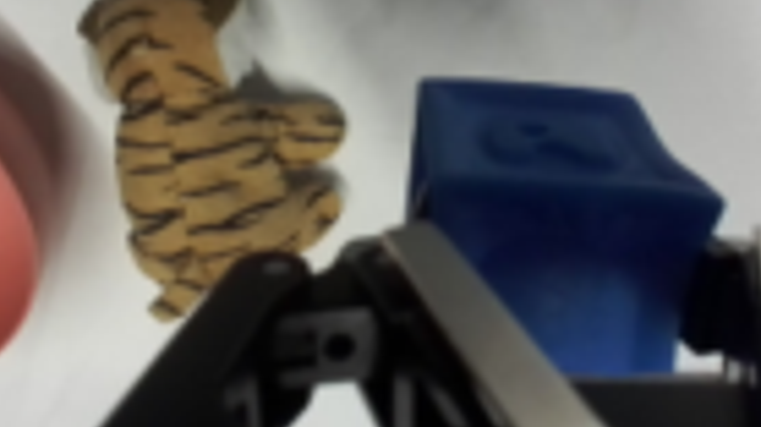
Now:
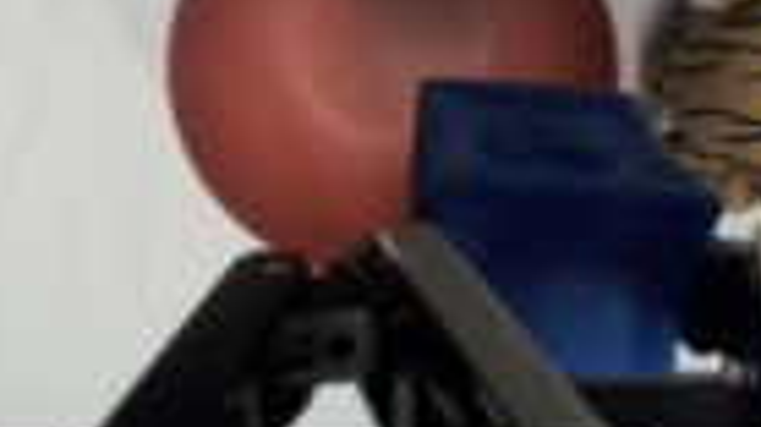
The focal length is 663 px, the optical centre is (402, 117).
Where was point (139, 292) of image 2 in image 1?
out of view
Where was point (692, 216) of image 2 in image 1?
on the gripper
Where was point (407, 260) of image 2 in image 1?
on the gripper
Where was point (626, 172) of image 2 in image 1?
on the gripper
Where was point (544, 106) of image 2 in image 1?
on the gripper
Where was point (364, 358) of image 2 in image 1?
on the gripper
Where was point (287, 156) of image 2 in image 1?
out of view
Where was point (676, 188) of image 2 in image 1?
on the gripper
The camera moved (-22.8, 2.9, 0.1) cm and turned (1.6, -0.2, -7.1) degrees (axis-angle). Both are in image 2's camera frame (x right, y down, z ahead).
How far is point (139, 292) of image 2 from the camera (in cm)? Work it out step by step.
Match in image 1: out of view, so can't triangulate
Estimated depth ≈ 36.6 cm
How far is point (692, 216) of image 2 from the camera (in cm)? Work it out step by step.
Match in image 1: it moves with the camera, so can't triangulate
Estimated depth ≈ 12.4 cm
